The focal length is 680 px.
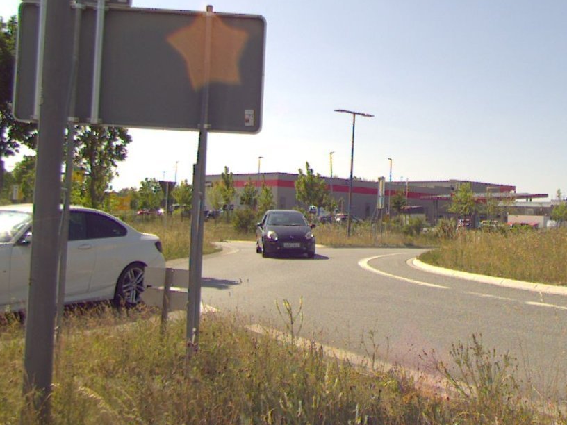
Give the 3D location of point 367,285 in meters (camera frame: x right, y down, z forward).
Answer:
(1.51, 1.24, 12.17)

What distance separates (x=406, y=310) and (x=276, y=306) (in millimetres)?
1809

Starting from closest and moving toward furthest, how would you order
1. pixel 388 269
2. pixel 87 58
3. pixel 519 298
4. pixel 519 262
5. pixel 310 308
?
1. pixel 87 58
2. pixel 310 308
3. pixel 519 298
4. pixel 519 262
5. pixel 388 269

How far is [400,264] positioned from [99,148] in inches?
318

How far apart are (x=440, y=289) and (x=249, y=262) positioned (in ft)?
21.3

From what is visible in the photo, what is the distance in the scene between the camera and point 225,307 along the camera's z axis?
9.46 metres

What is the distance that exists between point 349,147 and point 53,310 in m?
28.4

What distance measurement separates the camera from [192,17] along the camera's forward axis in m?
5.38

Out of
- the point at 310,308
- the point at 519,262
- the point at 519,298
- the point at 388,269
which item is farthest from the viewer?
the point at 388,269

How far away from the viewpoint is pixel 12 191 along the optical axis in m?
78.3

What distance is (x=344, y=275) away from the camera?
13.8 metres

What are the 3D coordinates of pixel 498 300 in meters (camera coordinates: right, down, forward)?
(3.32, 1.30, 10.33)

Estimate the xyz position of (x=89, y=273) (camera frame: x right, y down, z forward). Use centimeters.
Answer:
(-257, 78, 939)

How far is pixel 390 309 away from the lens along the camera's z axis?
9.45m

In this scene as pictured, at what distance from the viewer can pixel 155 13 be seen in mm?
5394

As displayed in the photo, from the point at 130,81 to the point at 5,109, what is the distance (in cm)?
97

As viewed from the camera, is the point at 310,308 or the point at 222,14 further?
the point at 310,308

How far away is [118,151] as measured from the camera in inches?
672

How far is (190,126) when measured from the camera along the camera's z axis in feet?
16.7

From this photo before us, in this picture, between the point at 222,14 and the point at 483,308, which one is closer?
the point at 222,14

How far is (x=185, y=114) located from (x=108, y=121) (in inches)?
22.5

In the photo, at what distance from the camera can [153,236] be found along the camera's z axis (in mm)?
10546

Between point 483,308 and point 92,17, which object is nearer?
point 92,17
